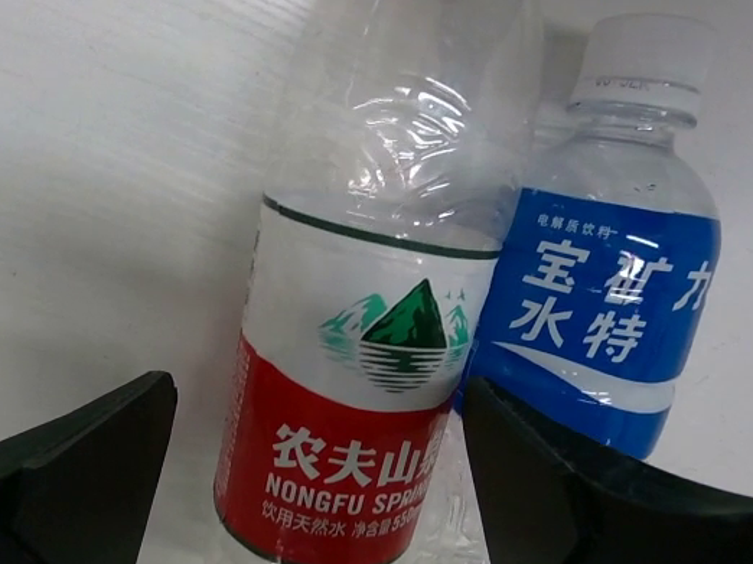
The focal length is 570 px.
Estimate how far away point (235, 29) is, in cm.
15.5
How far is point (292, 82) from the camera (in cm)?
16.3
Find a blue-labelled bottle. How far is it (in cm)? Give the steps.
Location: (608, 263)
Edges: (524, 192), (717, 255)
Span in pixels = sqrt((717 - 524)^2 + (255 - 192)^2) = 203 px
True span ≈ 5.0 cm
Depth = focal length * true span / span in pixels = 570 * 5.0 / 203 = 14.0 cm
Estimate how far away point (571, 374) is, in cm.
14.4
